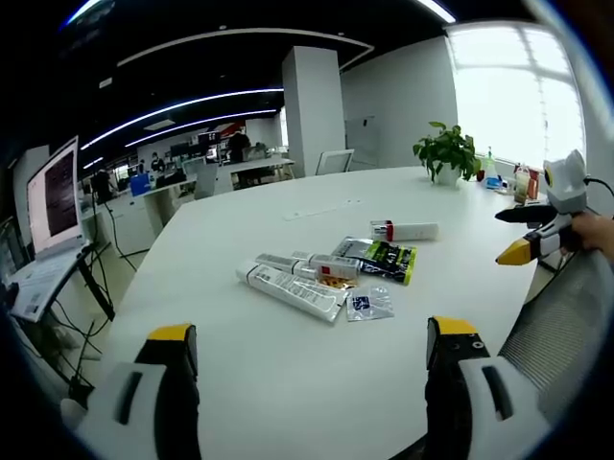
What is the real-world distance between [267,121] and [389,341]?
255.91 inches

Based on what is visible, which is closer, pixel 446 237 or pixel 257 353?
pixel 257 353

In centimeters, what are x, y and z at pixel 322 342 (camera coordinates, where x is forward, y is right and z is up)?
(21.9, 1.3, -13.6)

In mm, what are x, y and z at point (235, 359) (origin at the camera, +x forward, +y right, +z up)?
(196, -92, -157)

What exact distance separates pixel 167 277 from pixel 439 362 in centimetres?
47.5

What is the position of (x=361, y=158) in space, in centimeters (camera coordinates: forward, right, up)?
(355.7, 91.9, 132.9)

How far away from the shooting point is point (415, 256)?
1.187 feet

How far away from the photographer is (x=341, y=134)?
2.903 meters

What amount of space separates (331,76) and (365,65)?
0.888 metres

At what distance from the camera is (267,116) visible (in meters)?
5.456

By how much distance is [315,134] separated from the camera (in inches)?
107.52

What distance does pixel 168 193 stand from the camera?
2.178 m

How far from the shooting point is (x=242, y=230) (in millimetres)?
551

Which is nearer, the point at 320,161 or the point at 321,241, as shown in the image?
the point at 321,241

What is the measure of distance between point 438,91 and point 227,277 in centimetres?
295.4

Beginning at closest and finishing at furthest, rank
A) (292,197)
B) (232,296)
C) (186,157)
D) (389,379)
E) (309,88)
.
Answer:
(389,379), (232,296), (292,197), (309,88), (186,157)

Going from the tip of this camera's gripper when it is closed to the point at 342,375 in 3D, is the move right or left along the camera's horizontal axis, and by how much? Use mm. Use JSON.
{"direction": "right", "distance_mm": 35}

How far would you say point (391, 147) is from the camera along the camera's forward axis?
2.835 m

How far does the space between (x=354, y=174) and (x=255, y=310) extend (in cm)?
107.6

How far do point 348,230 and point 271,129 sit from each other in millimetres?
6156

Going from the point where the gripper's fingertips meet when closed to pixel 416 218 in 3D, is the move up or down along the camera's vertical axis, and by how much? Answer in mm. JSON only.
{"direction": "up", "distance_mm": 81}

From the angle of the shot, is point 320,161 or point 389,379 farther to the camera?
point 320,161

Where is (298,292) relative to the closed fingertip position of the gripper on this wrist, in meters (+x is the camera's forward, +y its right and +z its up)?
(0.154, -0.016, -0.038)

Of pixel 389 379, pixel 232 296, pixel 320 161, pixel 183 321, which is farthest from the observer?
pixel 320 161

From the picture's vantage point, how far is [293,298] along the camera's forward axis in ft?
0.899

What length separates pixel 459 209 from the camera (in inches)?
22.53

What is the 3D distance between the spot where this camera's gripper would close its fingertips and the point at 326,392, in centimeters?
12.1
